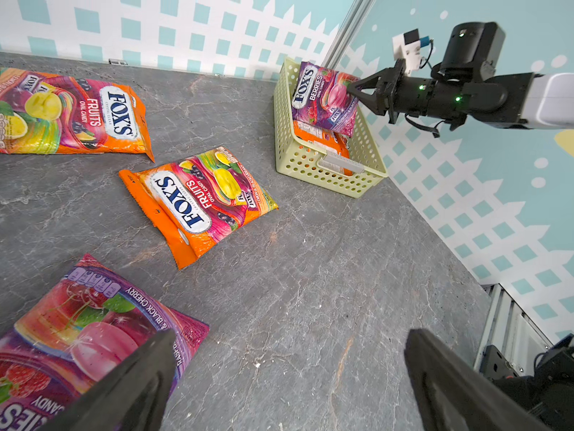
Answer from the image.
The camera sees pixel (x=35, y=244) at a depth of 9 in.
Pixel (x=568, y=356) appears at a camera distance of 12 in.
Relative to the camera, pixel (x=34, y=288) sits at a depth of 8 in.
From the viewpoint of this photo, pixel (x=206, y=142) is 16 in away.
